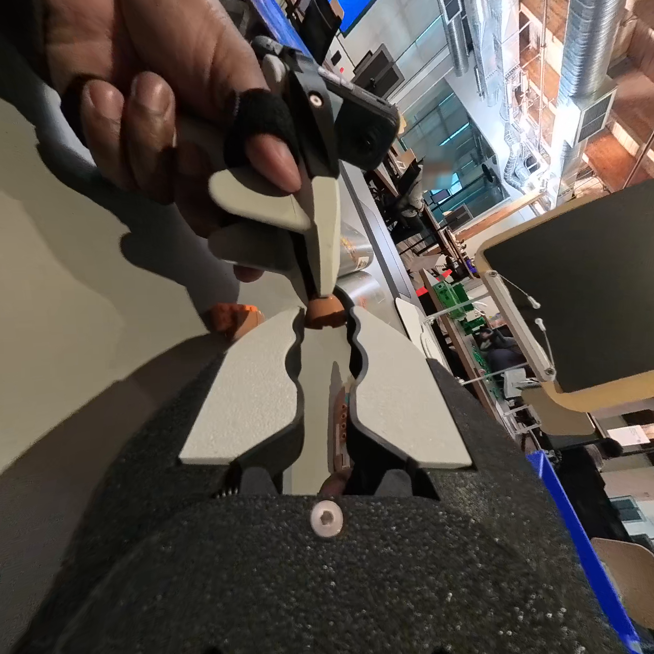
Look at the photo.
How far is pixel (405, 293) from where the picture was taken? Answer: Close to 59.9 cm.
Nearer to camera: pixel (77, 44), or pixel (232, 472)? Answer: It's pixel (232, 472).
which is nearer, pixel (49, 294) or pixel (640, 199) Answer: Pretty sure it's pixel (49, 294).
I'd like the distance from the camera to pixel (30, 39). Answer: The depth is 12.2 cm.
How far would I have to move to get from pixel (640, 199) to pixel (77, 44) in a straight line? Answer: My estimate is 73.4 cm.
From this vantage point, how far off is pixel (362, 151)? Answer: About 21.3 cm from the camera.
